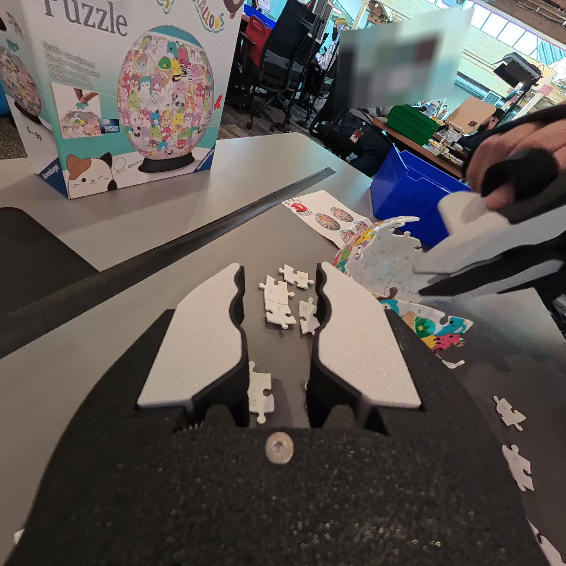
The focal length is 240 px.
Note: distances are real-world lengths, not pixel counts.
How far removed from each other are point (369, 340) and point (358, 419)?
0.024 m

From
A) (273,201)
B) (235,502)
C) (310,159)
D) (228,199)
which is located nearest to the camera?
(235,502)

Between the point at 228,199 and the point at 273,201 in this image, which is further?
the point at 273,201

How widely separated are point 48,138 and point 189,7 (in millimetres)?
161

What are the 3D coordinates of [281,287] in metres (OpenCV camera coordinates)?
(-0.002, 0.005, 0.247)

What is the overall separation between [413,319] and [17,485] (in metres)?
0.213

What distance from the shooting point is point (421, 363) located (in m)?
0.071

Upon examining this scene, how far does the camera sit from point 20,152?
1.115m

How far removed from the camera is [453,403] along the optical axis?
61mm

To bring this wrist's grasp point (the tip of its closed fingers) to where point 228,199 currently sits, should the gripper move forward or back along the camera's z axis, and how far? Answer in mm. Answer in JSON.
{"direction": "forward", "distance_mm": 179}

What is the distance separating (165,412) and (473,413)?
0.251 feet

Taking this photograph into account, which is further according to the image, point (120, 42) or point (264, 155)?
point (264, 155)

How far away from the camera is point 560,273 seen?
176 mm

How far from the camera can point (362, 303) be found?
0.312 feet

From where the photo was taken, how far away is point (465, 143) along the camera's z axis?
7.406 feet

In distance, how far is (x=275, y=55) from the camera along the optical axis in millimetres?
2265

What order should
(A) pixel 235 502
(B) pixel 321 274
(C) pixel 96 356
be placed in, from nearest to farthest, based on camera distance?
1. (A) pixel 235 502
2. (B) pixel 321 274
3. (C) pixel 96 356

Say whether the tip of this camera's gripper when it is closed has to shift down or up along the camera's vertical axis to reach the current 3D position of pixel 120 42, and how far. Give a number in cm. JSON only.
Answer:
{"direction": "up", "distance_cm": 17.1}

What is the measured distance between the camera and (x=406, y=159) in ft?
1.906

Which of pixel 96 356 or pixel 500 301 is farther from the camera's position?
pixel 500 301

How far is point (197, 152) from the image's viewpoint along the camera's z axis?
31.1cm

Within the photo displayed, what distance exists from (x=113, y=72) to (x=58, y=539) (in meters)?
0.270

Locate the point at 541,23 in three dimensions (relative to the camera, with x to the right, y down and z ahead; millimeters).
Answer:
(4766, -4777, 4370)

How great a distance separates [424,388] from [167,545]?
64 mm

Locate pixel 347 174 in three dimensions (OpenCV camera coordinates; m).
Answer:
(0.168, -0.282, 0.618)

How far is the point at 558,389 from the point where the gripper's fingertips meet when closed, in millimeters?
462

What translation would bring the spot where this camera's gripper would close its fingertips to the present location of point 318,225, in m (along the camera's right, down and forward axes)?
(0.058, -0.082, 0.233)
